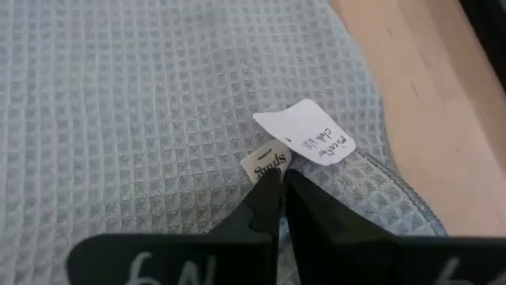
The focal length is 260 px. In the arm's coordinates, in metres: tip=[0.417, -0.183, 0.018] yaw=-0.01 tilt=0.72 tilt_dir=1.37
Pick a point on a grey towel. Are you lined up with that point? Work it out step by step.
Grey towel: pixel (142, 119)
Spot straight below the gripper: (268, 192)
Offset right in the image ≈ -0.062 m
Offset up in the image ≈ 0.032 m
Image right, in the arm's axes = (cos(yaw), sin(yaw)) = (cos(-0.01), sin(-0.01)) = (1.000, -0.010)
Image up, in the arm's axes = (-sin(yaw), cos(yaw)) = (0.010, 1.000)
Move = offset right · image right + offset up · image up = -0.062 · (1.000, -0.010) + 0.032 · (0.010, 1.000) = (-0.062, 0.033) m
Goal = tip + move = (0.417, -0.183) + (-0.062, 0.033) = (0.355, -0.150) m
Length of the move = √((-0.062)² + 0.033²) = 0.070 m
Lined up (within 0.02 m)? 0.070 ≥ 0.02, so no
